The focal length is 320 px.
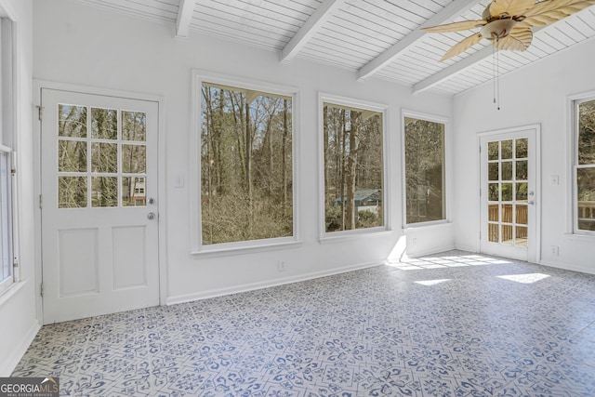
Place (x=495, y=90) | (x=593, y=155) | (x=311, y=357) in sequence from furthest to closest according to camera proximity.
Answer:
(x=495, y=90), (x=593, y=155), (x=311, y=357)

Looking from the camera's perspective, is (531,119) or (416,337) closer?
(416,337)

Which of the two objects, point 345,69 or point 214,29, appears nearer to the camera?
point 214,29

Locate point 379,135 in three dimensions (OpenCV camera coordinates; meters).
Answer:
(1.25, -0.96, 4.90)

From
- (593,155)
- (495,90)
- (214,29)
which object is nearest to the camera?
(214,29)

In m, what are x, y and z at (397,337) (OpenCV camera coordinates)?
(0.77, 1.08, 2.50)

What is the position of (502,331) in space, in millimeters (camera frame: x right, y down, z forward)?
(1642, 1065, 2582)

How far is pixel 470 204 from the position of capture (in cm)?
560

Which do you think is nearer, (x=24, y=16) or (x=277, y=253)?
(x=24, y=16)

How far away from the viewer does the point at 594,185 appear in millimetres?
4207

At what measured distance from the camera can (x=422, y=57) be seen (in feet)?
14.4

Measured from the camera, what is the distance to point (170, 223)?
3236 mm

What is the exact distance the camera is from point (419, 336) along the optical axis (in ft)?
8.27

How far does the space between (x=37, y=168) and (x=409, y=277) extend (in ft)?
13.5

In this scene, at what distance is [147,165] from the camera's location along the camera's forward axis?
10.3 ft

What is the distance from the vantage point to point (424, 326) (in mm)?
2689

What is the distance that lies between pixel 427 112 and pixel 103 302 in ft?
17.1

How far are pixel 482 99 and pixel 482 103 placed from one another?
0.26 feet

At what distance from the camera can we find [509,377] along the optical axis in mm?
1971

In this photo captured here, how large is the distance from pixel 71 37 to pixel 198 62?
109 centimetres

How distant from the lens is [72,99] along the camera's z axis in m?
2.84

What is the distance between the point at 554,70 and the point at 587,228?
2.21m

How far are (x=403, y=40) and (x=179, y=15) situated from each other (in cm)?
254
